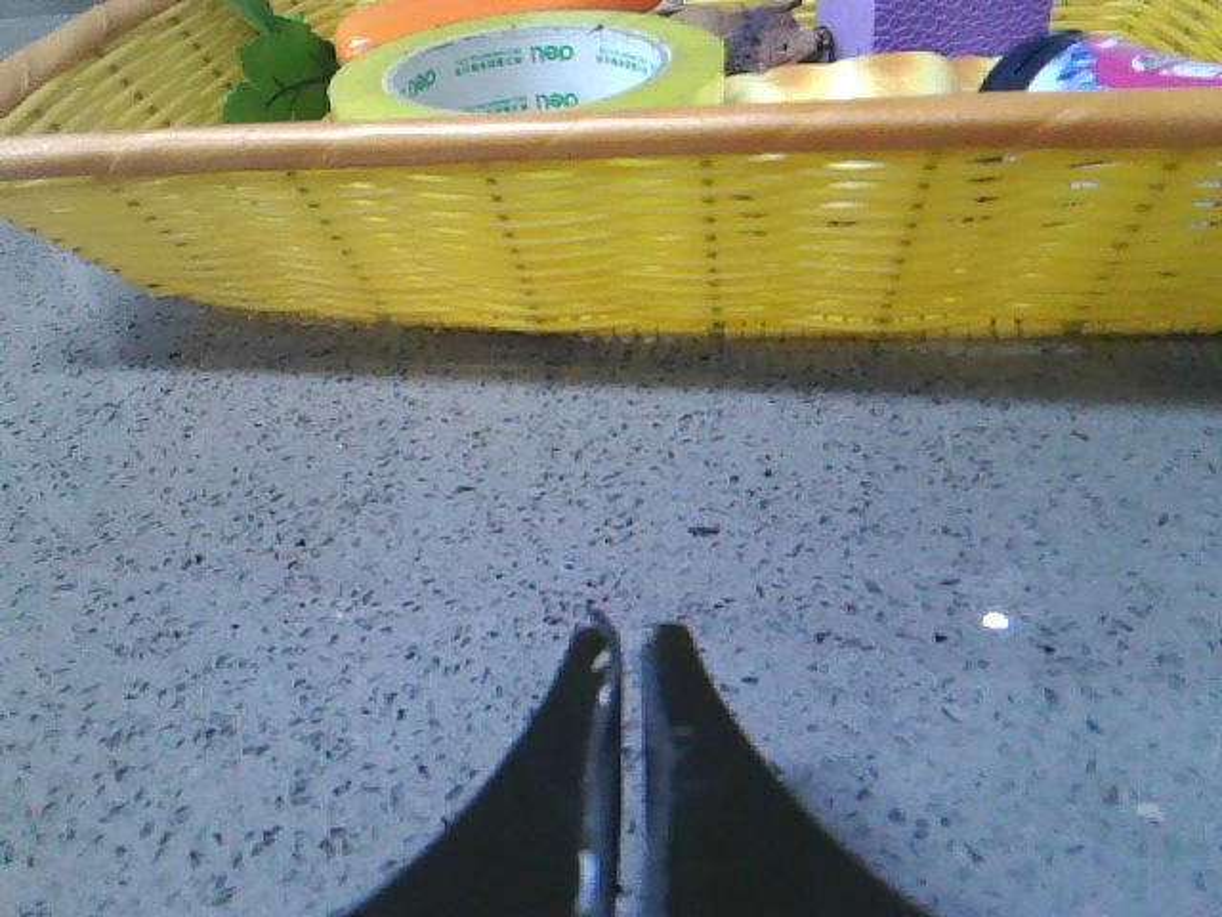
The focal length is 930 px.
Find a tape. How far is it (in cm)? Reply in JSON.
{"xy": [524, 62], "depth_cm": 30.5}
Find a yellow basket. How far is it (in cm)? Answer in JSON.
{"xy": [613, 218], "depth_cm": 20.3}
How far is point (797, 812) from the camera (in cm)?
7.4
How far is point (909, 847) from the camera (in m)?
0.141
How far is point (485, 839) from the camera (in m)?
0.071
